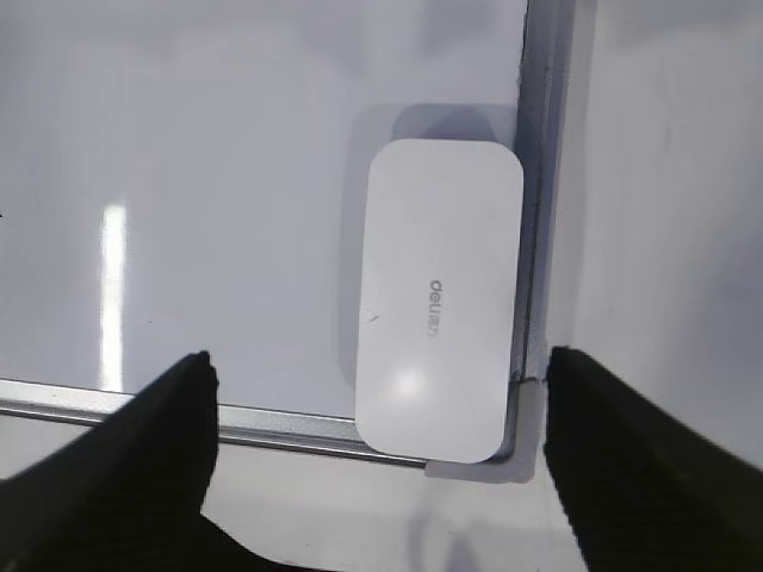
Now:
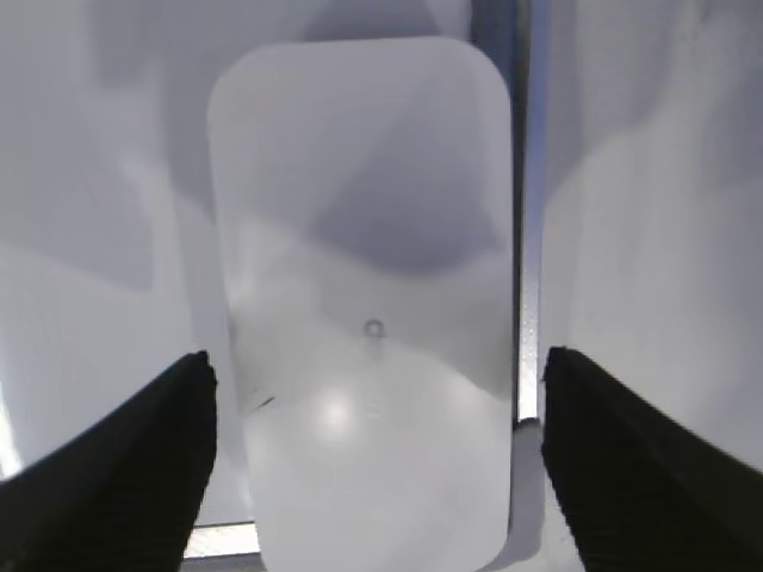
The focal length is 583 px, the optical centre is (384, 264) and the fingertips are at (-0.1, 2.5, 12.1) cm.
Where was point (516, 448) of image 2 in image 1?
[518, 392]
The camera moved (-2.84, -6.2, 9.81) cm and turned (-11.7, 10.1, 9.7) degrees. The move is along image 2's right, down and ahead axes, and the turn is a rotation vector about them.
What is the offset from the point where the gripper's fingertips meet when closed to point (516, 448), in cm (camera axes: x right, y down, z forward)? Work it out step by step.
Match in image 1: (518, 392)
Lens distortion: small
Without the rotation = (518, 392) rotated by (11.7, -10.1, -9.7) degrees = (420, 255)
Disparity in y = 255 - 448 = -193 px
Pixels from centre = 255 - 264 = -9 px
Depth = (focal length * move down - pixels from centre * move ahead) / disparity = (583 * (-6.2) - (-9) * 9.81) / (-193) = (-3614.6 - (-88.29)) / (-193) = -3526.31 / (-193) = 18.3 cm
Right of the camera = (x - centre x) * depth / focal length = (516 - 384) * 18.3 / 583 = 4.1 cm
Down from the camera = (y - centre y) * depth / focal length = (448 - 264) * 18.3 / 583 = 5.8 cm
Offset = (right, down, depth) - fingertips = (4.1, 5.8, 18.3) - (-0.1, 2.5, 12.1) = (4.2, 3.3, 6.2) cm
Between the fingers? no
